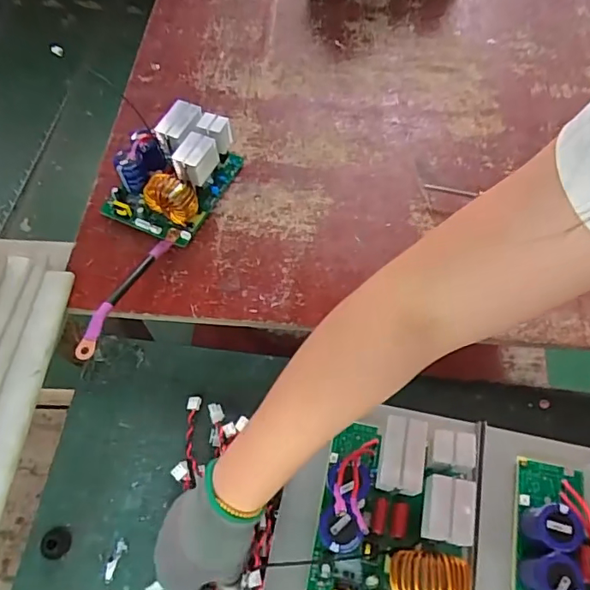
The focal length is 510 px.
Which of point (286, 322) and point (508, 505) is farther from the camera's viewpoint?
point (286, 322)

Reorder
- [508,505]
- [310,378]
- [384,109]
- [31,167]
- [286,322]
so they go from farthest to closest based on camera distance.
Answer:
[31,167] > [384,109] > [286,322] > [508,505] > [310,378]

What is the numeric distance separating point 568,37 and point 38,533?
956 mm

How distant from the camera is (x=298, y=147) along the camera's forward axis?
664 millimetres

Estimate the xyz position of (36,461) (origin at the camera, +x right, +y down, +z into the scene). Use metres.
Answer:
(-0.574, 0.369, 1.124)

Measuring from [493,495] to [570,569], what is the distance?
8.4cm

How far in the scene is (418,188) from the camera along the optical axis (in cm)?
62.5

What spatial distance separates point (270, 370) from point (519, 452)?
274 millimetres

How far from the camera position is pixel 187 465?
535mm

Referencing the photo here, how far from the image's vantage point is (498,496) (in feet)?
1.49

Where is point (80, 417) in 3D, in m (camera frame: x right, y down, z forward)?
(-0.240, 0.137, 0.567)

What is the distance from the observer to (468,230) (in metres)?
0.32

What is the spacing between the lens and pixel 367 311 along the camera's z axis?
351 millimetres

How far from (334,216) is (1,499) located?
451mm

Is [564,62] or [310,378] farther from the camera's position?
[564,62]

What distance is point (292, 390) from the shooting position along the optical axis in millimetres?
387

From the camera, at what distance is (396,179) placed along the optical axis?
633 mm

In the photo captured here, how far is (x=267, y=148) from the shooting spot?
2.185 feet

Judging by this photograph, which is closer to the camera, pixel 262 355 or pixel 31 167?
pixel 262 355

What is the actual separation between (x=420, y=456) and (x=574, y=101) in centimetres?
56.9

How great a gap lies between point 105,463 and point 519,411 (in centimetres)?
46.6

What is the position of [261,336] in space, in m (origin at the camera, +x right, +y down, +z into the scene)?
(-0.039, 0.049, 0.589)

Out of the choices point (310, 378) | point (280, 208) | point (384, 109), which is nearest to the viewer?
point (310, 378)
